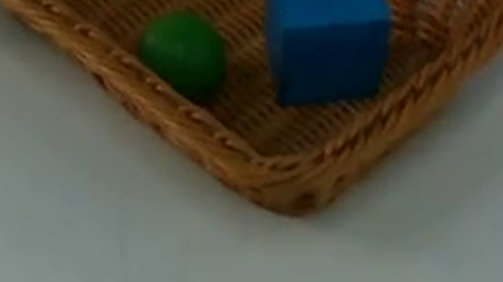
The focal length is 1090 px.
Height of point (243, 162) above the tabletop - 6.2 centimetres.
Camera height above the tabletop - 39.7 centimetres.
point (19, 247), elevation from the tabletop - 0.0 centimetres.
